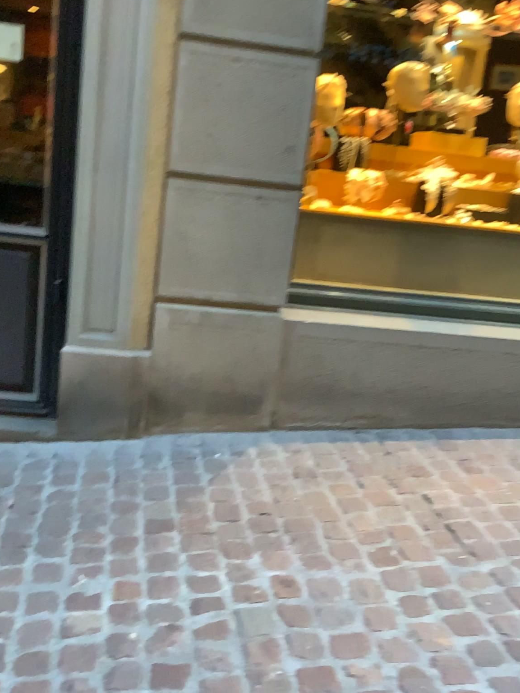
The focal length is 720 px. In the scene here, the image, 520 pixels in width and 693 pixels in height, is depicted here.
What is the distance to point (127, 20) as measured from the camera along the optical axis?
2.45m

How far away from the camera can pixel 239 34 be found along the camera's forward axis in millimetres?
2542

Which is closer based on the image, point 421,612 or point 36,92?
point 421,612

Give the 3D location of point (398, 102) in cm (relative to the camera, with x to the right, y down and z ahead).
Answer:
(63, -112, 329)

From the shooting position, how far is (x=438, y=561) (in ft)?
7.00

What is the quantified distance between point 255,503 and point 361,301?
1.07 meters

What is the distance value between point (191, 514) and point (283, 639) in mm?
632

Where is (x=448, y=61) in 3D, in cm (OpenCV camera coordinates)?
(85, -129, 322)

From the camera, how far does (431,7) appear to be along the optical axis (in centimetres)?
310

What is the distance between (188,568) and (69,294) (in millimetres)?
1174

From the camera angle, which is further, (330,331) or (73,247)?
(330,331)

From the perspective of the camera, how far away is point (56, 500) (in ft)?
7.78

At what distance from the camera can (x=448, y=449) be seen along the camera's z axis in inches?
113

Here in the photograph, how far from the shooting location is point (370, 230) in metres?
3.18

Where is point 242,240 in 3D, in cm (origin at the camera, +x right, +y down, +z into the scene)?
(-7, -41, 276)

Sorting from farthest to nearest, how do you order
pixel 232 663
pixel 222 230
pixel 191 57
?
pixel 222 230 > pixel 191 57 > pixel 232 663

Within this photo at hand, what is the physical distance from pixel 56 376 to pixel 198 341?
568 millimetres

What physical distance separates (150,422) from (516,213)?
1.91m

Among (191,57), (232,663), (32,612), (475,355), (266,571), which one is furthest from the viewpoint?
(475,355)

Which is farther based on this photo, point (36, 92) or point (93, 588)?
point (36, 92)

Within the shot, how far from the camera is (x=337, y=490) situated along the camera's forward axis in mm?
2524

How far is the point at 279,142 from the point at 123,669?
1842mm

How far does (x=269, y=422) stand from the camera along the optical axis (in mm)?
2985
